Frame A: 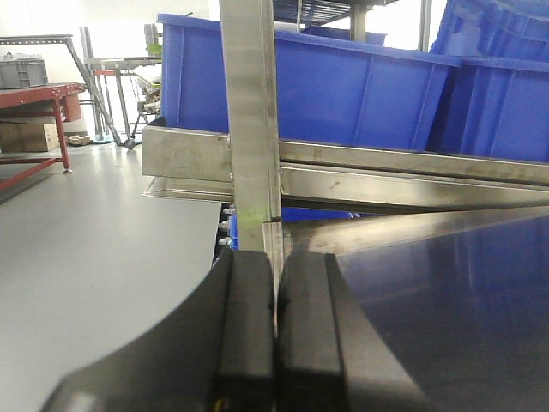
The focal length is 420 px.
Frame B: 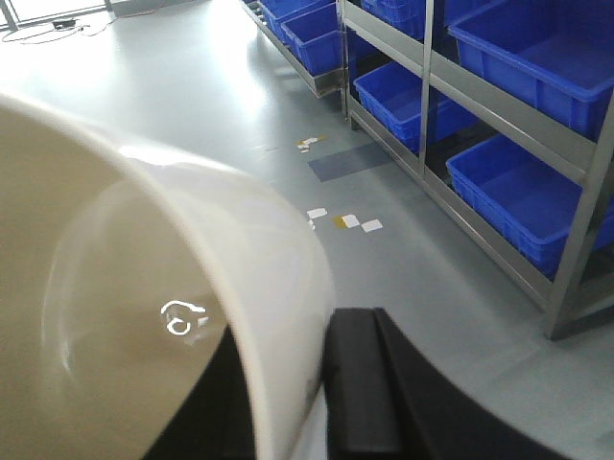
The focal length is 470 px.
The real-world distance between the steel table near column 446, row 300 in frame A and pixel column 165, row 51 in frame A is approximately 50.7 centimetres.
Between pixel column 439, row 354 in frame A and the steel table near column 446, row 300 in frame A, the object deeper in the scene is the steel table near column 446, row 300 in frame A.
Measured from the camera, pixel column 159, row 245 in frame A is 207.6 centimetres away.
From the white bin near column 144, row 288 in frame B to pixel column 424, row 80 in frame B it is 145.6 centimetres.
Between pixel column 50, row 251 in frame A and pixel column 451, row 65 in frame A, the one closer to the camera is pixel column 451, row 65 in frame A.
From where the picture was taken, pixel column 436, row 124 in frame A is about 75.3 centimetres away.
